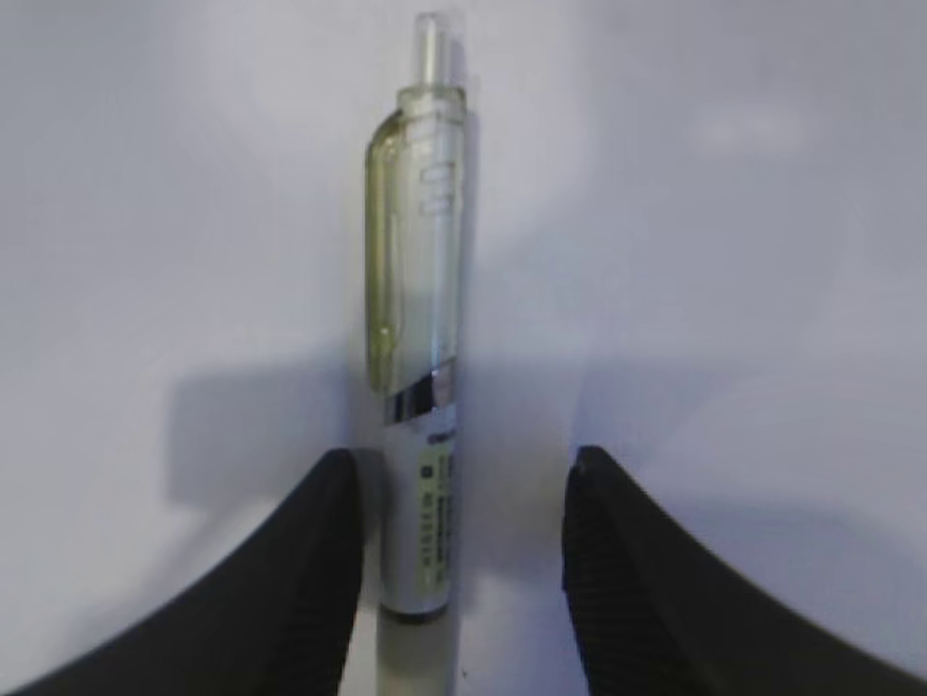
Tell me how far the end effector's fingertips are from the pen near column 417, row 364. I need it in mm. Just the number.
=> 21
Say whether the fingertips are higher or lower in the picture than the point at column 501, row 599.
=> higher
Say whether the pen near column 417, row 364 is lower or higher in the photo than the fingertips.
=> higher
